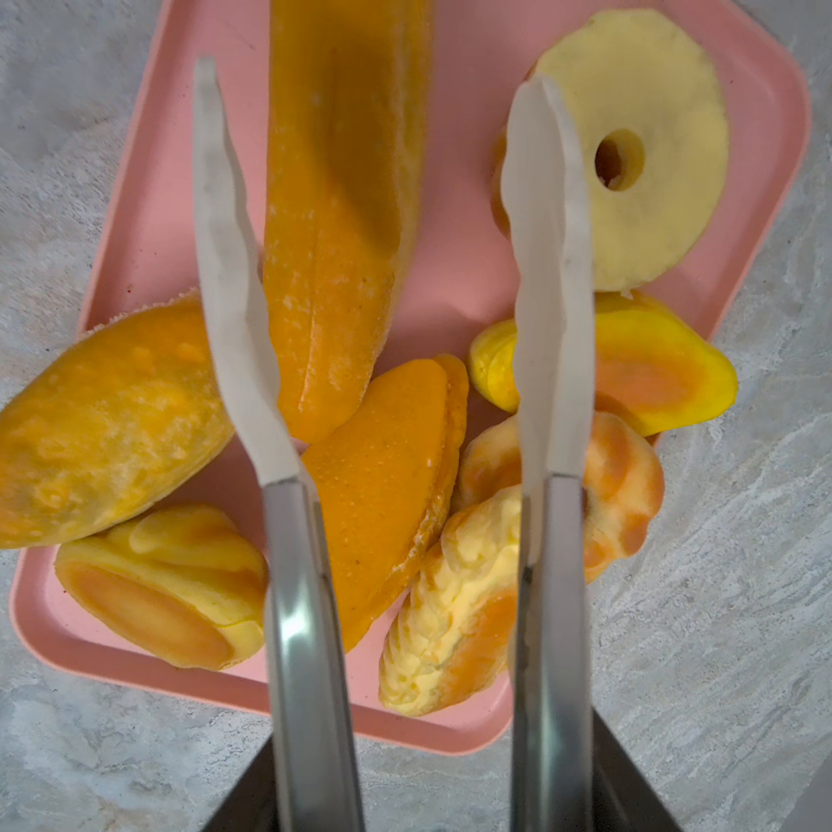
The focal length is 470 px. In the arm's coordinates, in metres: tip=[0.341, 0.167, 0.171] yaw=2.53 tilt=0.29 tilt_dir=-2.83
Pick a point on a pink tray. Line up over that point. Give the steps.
Pink tray: at (491, 36)
Where the gripper would land: (389, 527)
Error right in the picture ≈ 0.052 m
Error up in the picture ≈ 0.183 m
Picture right, in the arm's axes = (cos(yaw), sin(yaw)) = (cos(2.53), sin(2.53)) = (-0.819, 0.574)
Picture up, in the arm's axes = (-sin(yaw), cos(yaw)) = (-0.574, -0.819)
Move = error right · picture right + error up · picture up = 0.052 · (-0.819, 0.574) + 0.183 · (-0.574, -0.819) = (-0.148, -0.120) m
Target = tip + move = (0.341, 0.167) + (-0.148, -0.120) = (0.193, 0.047) m
Distance to move = √((-0.148)² + (-0.120)²) = 0.191 m
Already lined up (within 0.02 m)? 0.191 ≥ 0.02, so no
